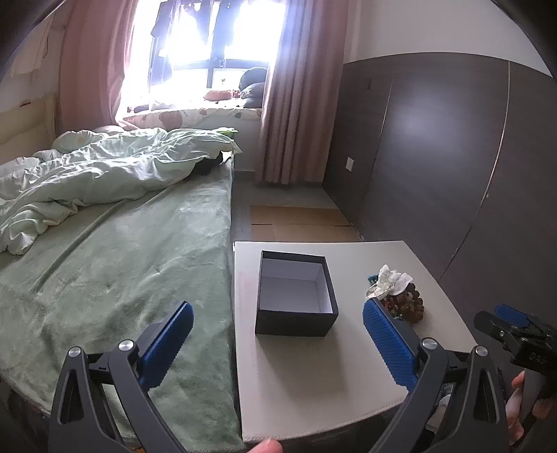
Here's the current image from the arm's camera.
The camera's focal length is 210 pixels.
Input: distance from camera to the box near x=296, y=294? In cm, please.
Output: Maybe 34.3 cm.
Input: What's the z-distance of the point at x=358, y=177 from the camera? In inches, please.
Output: I'd estimate 52.8 in.
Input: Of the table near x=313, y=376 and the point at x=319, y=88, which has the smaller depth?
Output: The table near x=313, y=376, by the look of it.
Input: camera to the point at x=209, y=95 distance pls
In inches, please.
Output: The point at x=209, y=95 sits about 72.0 in away.
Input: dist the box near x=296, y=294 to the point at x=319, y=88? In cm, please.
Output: 165.1 cm or so.
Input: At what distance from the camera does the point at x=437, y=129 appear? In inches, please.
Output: Somewhere near 25.2 in.
